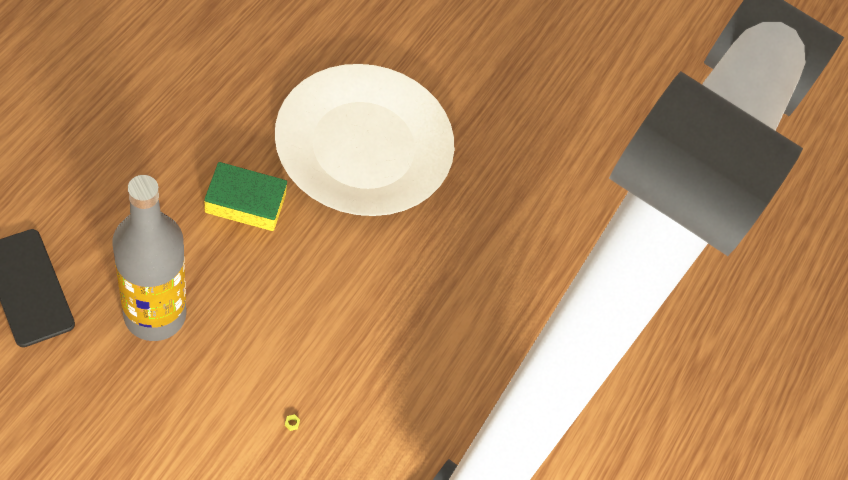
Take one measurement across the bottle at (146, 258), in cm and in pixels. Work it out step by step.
True size ≈ 7.4 cm
Edges: (115, 263), (183, 253)
Size in pixels = √((183 − 115)² + (263 − 253)²) = 69 px
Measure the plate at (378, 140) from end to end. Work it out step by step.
True size ≈ 24.2 cm
Edges: (275, 140), (453, 140)
Size in pixels = 453 − 275 = 178 px
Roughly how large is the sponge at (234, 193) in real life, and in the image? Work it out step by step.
True size ≈ 9.6 cm
Edges: (209, 186), (281, 206)
Size in pixels = √((281 − 209)² + (206 − 186)²) = 75 px
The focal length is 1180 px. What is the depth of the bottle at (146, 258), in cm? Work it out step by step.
Distance = focal length × true size ÷ size in pixels = 1180 × 7.4 ÷ 69 = 126.6 cm
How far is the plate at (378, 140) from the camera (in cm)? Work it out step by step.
Distance = focal length × true size ÷ size in pixels = 1180 × 24.2 ÷ 178 = 160.4 cm
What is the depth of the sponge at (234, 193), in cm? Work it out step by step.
Distance = focal length × true size ÷ size in pixels = 1180 × 9.6 ÷ 75 = 151.0 cm
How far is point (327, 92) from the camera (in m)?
1.639
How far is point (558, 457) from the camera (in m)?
1.450
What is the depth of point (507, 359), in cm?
150.1
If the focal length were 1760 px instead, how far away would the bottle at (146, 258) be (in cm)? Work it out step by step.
Distance = focal length × true size ÷ size in pixels = 1760 × 7.4 ÷ 69 = 188.8 cm
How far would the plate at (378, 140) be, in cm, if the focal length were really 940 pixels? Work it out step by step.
Distance = focal length × true size ÷ size in pixels = 940 × 24.2 ÷ 178 = 127.8 cm
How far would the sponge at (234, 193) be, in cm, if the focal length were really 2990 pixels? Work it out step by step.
Distance = focal length × true size ÷ size in pixels = 2990 × 9.6 ÷ 75 = 382.7 cm
